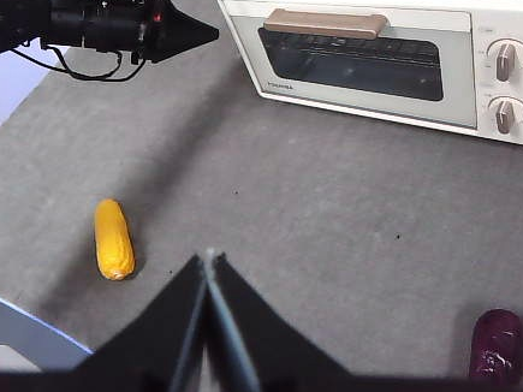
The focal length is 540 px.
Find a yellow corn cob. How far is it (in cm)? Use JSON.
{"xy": [112, 237], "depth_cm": 70.4}
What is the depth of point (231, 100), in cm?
84.2
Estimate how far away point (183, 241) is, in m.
0.70
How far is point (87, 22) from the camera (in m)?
0.59
